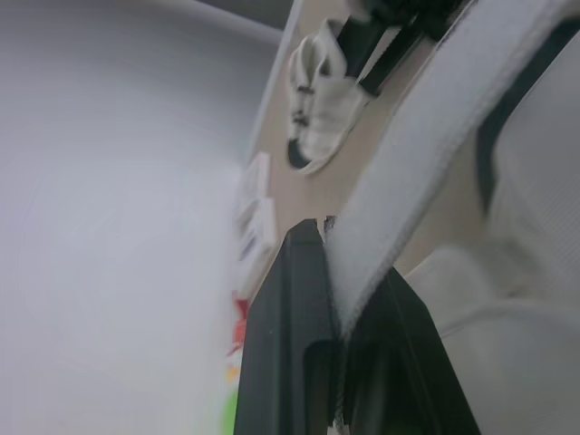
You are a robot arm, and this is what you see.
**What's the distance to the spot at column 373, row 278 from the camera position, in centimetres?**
6.3 cm from the camera.

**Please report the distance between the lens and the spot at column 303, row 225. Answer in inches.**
Looks like 3.3 in.

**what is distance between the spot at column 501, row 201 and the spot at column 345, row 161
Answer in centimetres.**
It's about 21.0 cm.

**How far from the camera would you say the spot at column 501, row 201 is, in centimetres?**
It's roughly 19.6 cm from the lens.

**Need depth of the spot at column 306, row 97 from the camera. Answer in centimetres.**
Somewhere near 34.8 cm.

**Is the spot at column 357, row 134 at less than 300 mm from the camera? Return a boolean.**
false

